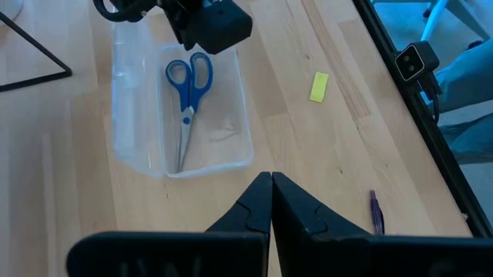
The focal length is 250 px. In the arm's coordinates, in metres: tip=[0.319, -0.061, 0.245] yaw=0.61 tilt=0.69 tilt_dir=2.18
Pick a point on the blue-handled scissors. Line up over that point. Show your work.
Blue-handled scissors: pixel (186, 97)
Going straight down, the gripper lands at: (256, 216)
Error right in the image ≈ -0.110 m
Error up in the image ≈ 0.182 m
Image right, in the arm's axes = (cos(yaw), sin(yaw)) = (cos(0.61), sin(0.61)) = (0.820, 0.573)
Image up, in the arm's axes = (-sin(yaw), cos(yaw)) = (-0.573, 0.820)
Move = error right × image right + error up × image up = -0.110 × (0.820, 0.573) + 0.182 × (-0.573, 0.820) = (-0.194, 0.086) m
Goal = tip + move = (0.319, -0.061) + (-0.194, 0.086) = (0.125, 0.025) m
Distance to move = √((-0.194)² + 0.086²) = 0.212 m
Lined up already (within 0.02 m)? 0.212 ≥ 0.02, so no
